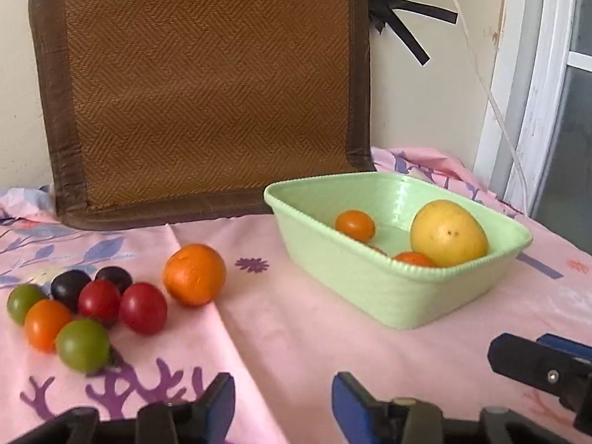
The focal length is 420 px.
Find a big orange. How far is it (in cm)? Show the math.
Pixel: (195, 269)
Edges: (175, 298), (214, 250)
Size in the image = √((214 − 175)² + (298 − 250)²) = 62 px
Physical size ≈ 3.9 cm
Distance from the camera = focal length × physical size / size in the image = 420 × 3.9 / 62 = 26.4 cm
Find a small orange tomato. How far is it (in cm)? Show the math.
Pixel: (359, 223)
Edges: (338, 215), (374, 233)
Size in the image = √((374 − 338)² + (233 − 215)²) = 40 px
Physical size ≈ 3.4 cm
Distance from the camera = focal length × physical size / size in the image = 420 × 3.4 / 40 = 35.7 cm
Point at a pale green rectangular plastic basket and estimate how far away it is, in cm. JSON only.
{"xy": [400, 294], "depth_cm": 24.1}
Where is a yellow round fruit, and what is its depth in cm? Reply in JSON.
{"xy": [447, 233], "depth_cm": 28.2}
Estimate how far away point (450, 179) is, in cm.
57.8
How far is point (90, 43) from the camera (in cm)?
34.9
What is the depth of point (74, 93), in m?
0.371
